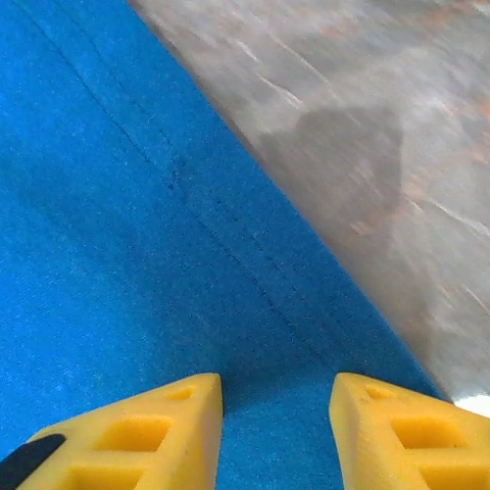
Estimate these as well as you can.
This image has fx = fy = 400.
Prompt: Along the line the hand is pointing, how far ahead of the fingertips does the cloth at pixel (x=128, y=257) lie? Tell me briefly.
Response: I'd say 1.0 cm.

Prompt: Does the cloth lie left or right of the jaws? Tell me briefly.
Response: Left!

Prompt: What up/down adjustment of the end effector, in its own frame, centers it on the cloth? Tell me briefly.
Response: Offset is 3.0 cm up.

